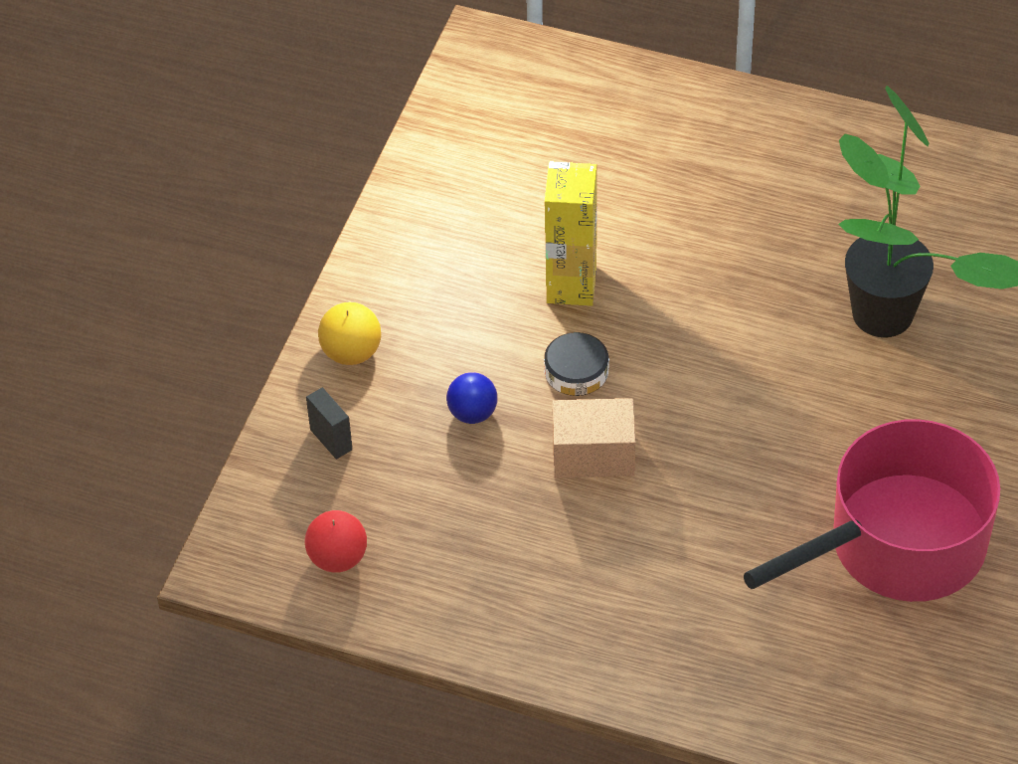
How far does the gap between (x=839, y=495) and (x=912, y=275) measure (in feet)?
1.243

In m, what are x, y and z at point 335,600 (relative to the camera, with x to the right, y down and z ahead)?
(-0.217, 0.272, 3.617)

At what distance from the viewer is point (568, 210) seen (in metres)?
3.746

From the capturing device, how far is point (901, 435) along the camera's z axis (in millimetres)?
3645

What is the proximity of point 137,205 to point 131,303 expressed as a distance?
227 millimetres

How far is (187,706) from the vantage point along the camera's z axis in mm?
4537

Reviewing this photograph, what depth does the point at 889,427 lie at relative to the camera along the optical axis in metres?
3.627

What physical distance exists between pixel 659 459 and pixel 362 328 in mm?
425

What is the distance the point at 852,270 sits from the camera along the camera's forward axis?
12.435ft

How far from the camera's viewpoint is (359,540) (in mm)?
3604

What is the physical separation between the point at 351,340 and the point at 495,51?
24.18 inches

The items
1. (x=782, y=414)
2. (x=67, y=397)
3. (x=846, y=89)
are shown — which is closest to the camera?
(x=782, y=414)

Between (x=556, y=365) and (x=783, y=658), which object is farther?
(x=556, y=365)

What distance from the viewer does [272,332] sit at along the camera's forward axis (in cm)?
499.2

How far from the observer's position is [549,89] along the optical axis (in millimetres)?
4143

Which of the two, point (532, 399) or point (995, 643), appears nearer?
point (995, 643)

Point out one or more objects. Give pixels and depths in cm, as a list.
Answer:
- box (593,438): 367.1 cm
- ball (471,398): 373.1 cm

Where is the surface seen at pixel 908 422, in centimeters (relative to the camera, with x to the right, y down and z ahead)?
(49.9, 5.0, 362.6)
